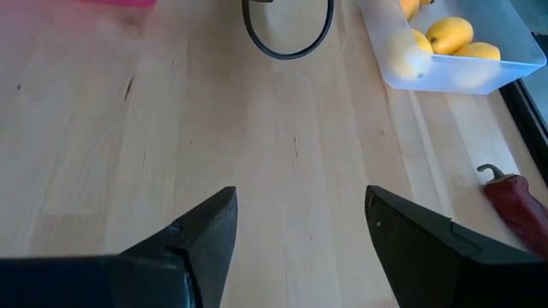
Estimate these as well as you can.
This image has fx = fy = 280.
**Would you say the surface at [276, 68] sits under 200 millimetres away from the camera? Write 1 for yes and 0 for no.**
0

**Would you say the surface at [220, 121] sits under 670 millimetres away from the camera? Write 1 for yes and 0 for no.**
1

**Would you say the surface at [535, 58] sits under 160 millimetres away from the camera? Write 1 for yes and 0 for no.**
0

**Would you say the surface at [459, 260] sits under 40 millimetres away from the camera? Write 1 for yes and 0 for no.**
0

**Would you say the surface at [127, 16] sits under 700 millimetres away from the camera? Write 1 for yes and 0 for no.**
1

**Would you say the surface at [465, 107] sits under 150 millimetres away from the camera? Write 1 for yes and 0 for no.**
0

